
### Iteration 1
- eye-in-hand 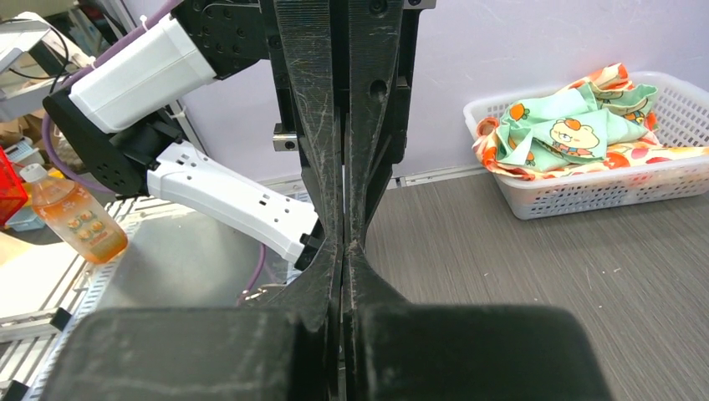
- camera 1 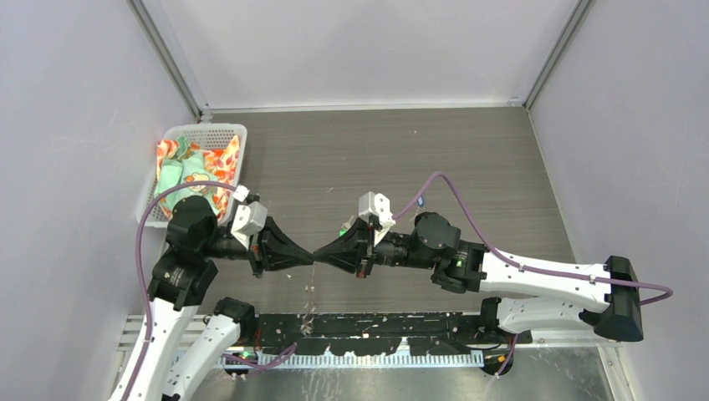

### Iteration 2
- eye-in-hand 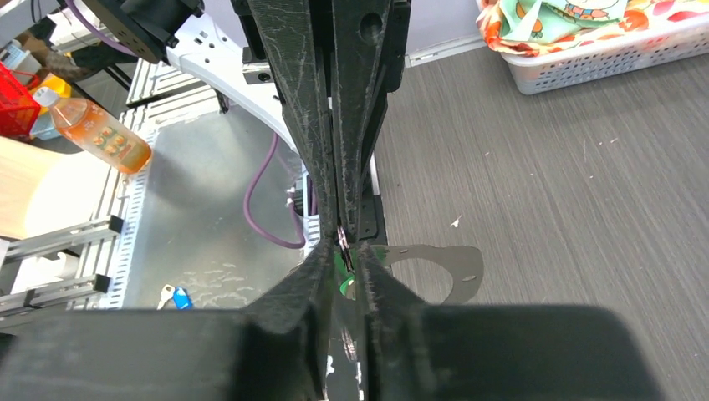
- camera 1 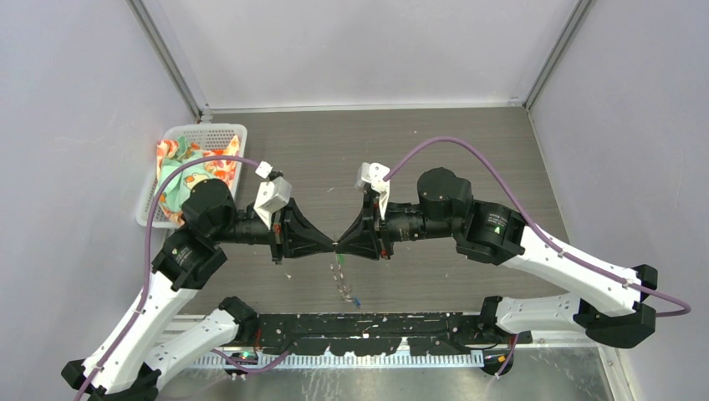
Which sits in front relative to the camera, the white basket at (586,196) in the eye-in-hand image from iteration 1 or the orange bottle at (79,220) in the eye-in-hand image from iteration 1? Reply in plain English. Looks like the white basket.
